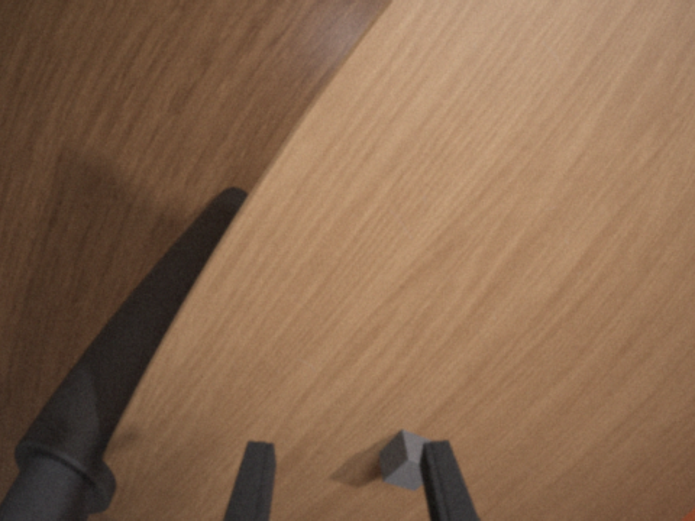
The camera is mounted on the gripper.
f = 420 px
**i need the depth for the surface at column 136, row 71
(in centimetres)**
82.8 centimetres.

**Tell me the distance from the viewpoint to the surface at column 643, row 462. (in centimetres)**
30.5 centimetres.

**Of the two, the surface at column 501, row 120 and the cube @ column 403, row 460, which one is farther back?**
The cube @ column 403, row 460.

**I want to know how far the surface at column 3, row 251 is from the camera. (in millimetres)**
970 millimetres.

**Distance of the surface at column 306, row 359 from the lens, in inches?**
8.9 inches.

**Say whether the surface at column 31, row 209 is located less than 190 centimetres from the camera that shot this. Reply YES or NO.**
YES.

